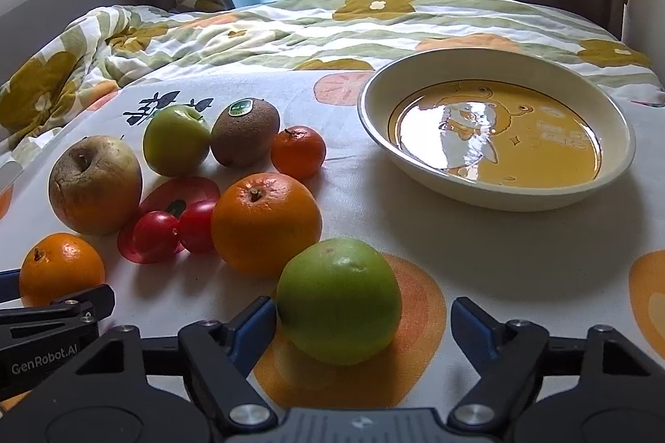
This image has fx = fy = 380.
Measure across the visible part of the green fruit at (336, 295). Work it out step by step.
Actual size ~ 5.2 cm
Edge pixels: (319, 243), (358, 362)
Size in pixels = sqrt((358 - 319)**2 + (362 - 243)**2) = 125 px
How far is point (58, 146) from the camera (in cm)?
34.2
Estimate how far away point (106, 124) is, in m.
0.36
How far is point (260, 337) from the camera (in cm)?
11.3
